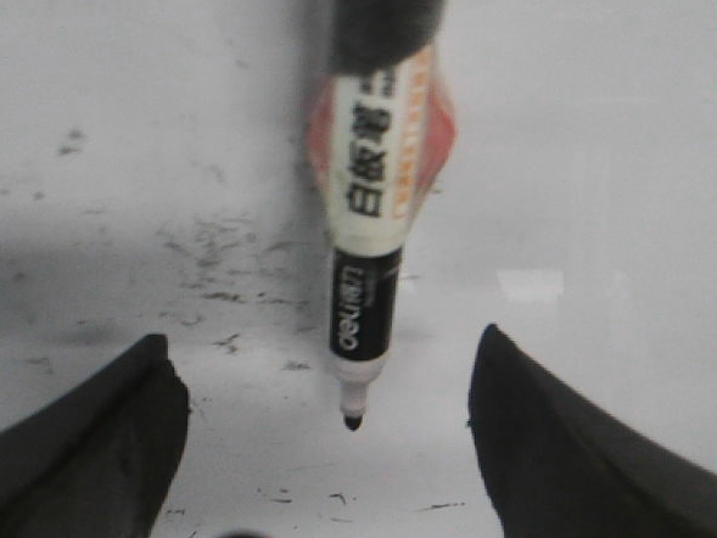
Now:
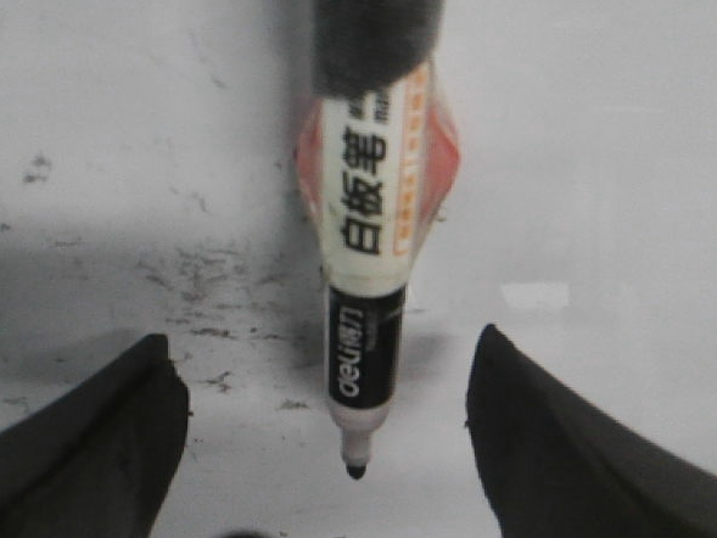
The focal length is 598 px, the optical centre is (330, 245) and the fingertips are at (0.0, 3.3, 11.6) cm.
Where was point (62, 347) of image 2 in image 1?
[85, 310]
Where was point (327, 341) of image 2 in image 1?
[330, 300]
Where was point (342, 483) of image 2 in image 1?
[340, 440]
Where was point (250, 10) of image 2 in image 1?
out of view
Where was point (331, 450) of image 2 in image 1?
[331, 409]
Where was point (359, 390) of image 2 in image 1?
[358, 343]
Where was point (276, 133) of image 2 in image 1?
[291, 110]
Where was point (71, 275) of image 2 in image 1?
[96, 242]
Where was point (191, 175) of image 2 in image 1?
[210, 149]
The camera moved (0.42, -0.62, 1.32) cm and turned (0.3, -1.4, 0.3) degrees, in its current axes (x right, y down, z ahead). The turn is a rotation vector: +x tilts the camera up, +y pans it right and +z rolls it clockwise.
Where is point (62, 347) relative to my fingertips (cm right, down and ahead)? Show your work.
Same point in image 1: (85, 310)
Lens distortion: small
With the camera's turn undone = (85, 310) rotated by (-0.3, 1.4, -0.3) degrees = (102, 314)
Shift in x = 102 - 62 = 40 px
Pixels from centre = 102 - 330 = -228 px
Depth = (focal length × move right - pixels from centre × move ahead) / shift = (598 × 0.42 - (-228) × 1.32) / 40 = (251.16 - (-300.96)) / 40 = 552.12 / 40 = 13.8 cm
Right of the camera = (x - centre x) × depth / focal length = (62 - 330) × 13.8 / 598 = -6.2 cm
Down from the camera = (y - centre y) × depth / focal length = (347 - 245) × 13.8 / 598 = 2.4 cm
From the fingertips = (right, down, depth) - fingertips = (-6.2, 2.4, 13.8) - (0.0, 3.3, 11.6) = (-6.2, -0.9, 2.2) cm
Is that point where the fingertips would close? no
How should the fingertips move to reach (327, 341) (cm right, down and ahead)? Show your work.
Same point in image 1: (330, 300)
Lens distortion: small
With the camera's turn undone = (330, 300) rotated by (-0.3, 1.4, -0.3) degrees = (345, 303)
Shift in y = 303 - 341 = -38 px
Pixels from centre = 303 - 245 = 58 px
Depth = (focal length × move down - pixels from centre × move ahead) / shift = (598 × (-0.62) - 58 × 1.32) / (-38) = (-370.76 - 76.56) / (-38) = -447.32 / (-38) = 11.8 cm
Right of the camera = (x - centre x) × depth / focal length = (327 - 330) × 11.8 / 598 = -0.1 cm
Down from the camera = (y - centre y) × depth / focal length = (341 - 245) × 11.8 / 598 = 1.9 cm
From the fingertips = (right, down, depth) - fingertips = (-0.1, 1.9, 11.8) - (0.0, 3.3, 11.6) = (-0.1, -1.4, 0.2) cm
Is that point where the fingertips would close? maybe
